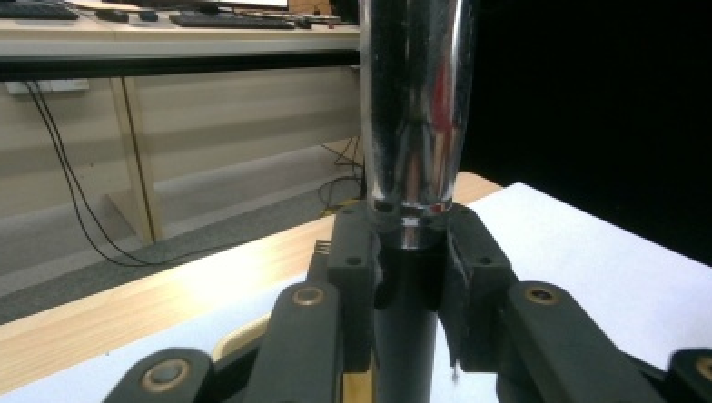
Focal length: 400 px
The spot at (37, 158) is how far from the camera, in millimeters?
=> 1101 millimeters
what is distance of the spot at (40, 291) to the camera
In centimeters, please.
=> 121.1 centimeters
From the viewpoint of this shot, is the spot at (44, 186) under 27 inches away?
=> no
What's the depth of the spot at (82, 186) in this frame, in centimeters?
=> 121.3 centimeters
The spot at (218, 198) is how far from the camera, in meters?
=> 1.689 meters
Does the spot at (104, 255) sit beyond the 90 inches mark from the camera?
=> no
